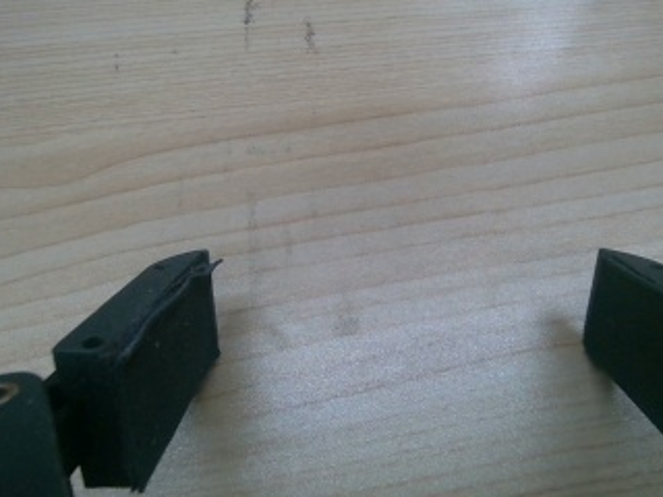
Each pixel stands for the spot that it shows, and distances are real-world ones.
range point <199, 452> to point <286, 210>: 6 cm
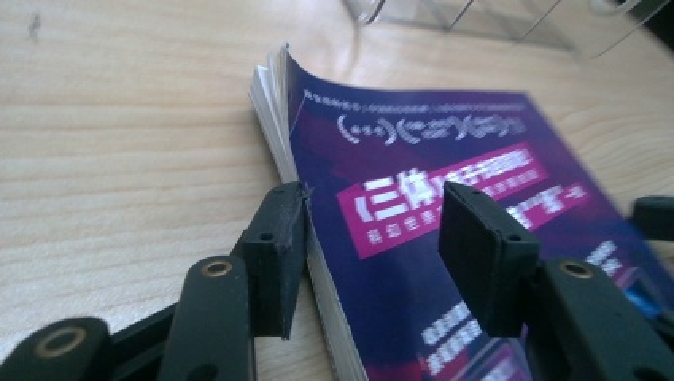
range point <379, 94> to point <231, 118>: 7 cm
